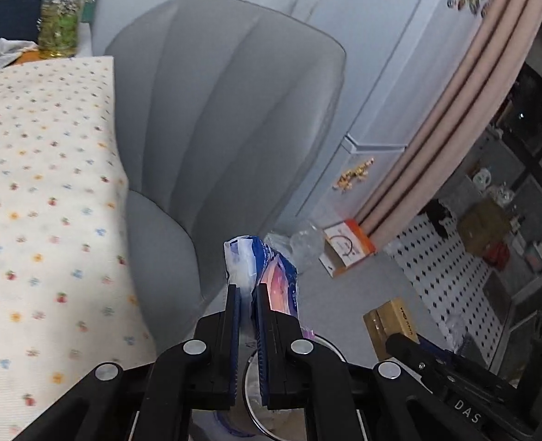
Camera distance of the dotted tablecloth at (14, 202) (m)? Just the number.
0.161
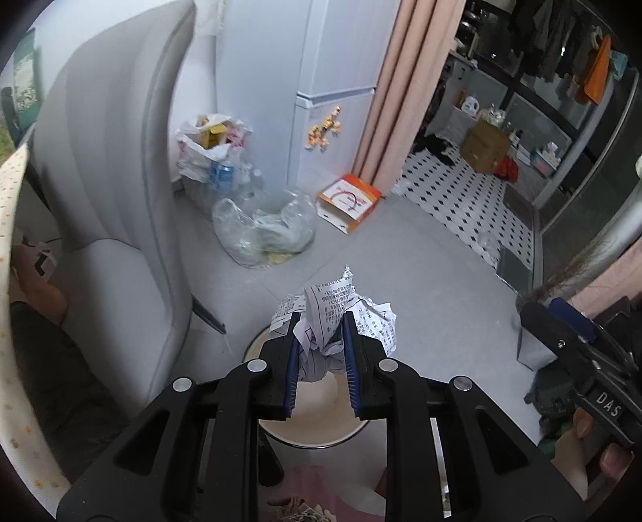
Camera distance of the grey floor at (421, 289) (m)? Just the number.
1.008
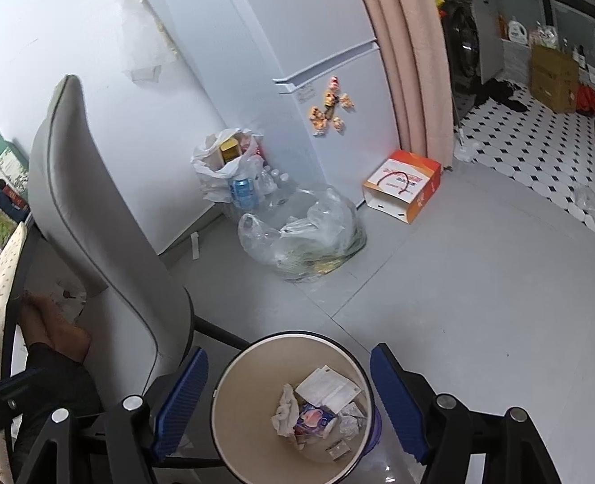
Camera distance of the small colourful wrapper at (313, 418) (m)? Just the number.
0.451
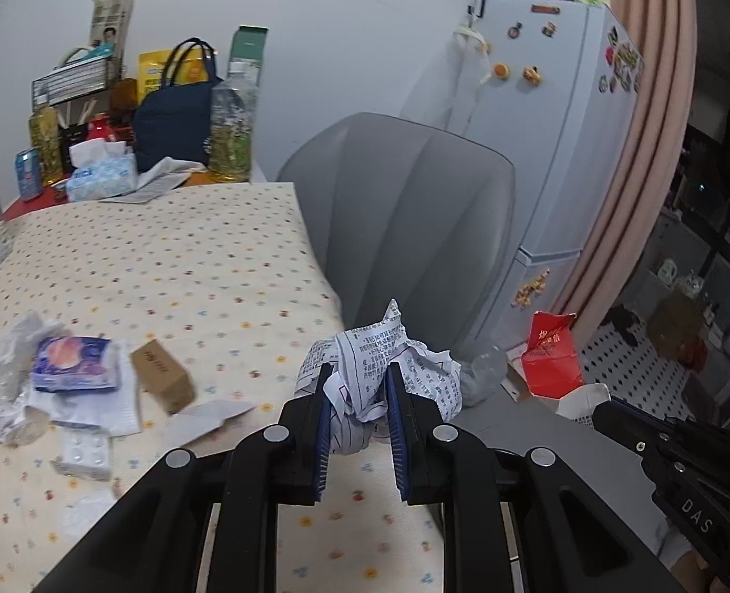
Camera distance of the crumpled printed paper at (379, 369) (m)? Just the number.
0.109
